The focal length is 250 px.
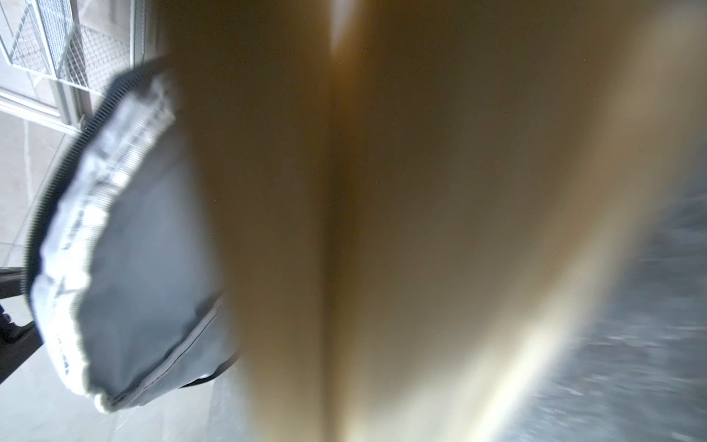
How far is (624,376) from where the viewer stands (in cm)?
14.2

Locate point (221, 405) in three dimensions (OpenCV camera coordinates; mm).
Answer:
(-272, 400, 570)

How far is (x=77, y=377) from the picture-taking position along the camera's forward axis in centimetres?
14.2

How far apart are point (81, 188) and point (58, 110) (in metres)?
0.69

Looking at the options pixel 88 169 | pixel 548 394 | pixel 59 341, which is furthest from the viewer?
pixel 548 394

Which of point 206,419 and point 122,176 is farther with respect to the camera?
point 206,419

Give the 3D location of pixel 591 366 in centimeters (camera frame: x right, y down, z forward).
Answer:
(15.5, 8.4, 15.2)

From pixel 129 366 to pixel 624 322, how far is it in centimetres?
31.0

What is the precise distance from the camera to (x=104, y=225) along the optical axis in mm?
124

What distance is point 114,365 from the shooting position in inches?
6.13

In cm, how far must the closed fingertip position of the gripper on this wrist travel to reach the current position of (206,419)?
73.6

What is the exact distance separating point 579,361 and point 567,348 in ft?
0.05

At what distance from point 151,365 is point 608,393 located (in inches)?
11.52

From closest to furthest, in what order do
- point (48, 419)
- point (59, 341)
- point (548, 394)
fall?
point (59, 341), point (548, 394), point (48, 419)

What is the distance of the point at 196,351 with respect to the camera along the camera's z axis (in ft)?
0.69

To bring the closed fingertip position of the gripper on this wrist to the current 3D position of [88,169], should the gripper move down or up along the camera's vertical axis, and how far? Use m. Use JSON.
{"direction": "up", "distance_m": 0.073}

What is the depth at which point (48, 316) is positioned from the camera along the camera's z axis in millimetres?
135

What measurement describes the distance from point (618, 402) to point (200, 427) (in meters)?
0.86

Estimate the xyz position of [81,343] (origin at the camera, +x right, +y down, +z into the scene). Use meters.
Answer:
(-0.148, 0.066, 0.142)

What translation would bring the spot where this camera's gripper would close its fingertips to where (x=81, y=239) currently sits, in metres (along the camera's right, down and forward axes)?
(-0.126, -0.042, 0.027)

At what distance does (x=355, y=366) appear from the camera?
8.1 centimetres

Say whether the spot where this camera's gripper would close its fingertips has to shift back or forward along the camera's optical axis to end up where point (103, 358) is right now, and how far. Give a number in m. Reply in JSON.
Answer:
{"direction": "forward", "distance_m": 0.055}

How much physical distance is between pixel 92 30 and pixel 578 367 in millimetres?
724

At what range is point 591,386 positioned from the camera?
150 mm

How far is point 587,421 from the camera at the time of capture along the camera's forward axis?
0.486 ft

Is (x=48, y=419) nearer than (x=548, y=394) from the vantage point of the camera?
No
